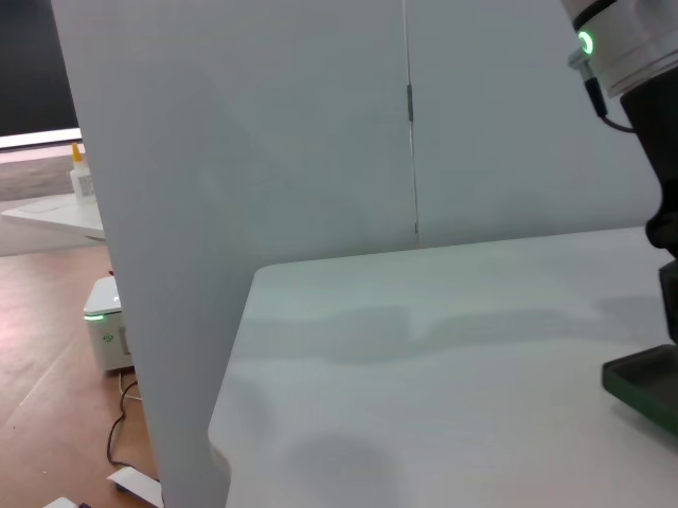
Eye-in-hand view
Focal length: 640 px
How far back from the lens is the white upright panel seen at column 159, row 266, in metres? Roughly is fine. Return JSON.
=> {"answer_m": 0.9}
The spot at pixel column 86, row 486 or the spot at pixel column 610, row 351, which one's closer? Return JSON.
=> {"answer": "spot at pixel column 610, row 351"}
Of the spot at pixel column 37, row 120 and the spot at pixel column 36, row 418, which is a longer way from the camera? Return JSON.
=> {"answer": "spot at pixel column 37, row 120"}
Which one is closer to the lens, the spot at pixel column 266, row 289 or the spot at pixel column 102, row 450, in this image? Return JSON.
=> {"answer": "spot at pixel column 266, row 289"}
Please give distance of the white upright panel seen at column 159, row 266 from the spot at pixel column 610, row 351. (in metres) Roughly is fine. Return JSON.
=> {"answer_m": 0.6}
